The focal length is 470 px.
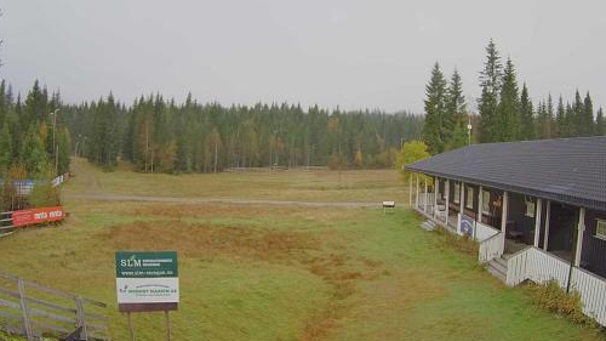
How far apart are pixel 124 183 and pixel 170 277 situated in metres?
68.5

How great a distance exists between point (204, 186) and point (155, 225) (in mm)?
42872

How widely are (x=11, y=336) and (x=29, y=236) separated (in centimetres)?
2121

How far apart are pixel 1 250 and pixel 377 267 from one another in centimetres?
1895

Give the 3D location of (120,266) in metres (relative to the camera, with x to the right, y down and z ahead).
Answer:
(-4.10, 2.16, 10.77)

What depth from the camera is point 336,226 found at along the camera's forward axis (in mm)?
34683

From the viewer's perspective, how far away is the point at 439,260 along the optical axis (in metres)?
22.6

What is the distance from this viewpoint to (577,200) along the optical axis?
14.5 metres

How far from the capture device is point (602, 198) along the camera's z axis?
13.5m

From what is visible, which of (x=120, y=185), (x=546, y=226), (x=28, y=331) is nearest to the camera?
(x=28, y=331)

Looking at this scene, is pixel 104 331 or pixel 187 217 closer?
pixel 104 331

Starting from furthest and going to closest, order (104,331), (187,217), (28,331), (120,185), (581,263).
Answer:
(120,185) → (187,217) → (581,263) → (104,331) → (28,331)

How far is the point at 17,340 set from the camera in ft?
32.1

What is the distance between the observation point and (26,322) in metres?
9.91

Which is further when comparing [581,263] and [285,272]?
[285,272]

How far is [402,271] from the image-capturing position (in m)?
21.5

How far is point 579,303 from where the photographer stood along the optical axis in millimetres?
13224

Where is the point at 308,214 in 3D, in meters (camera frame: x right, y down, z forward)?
(0.51, 3.88, 41.80)

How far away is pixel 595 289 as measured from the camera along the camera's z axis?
501 inches

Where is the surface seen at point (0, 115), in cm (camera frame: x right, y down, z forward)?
(-4935, -895, 7851)

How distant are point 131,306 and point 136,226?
22.9 metres

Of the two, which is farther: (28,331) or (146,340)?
(146,340)

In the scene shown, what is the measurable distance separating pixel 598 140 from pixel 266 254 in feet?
57.8
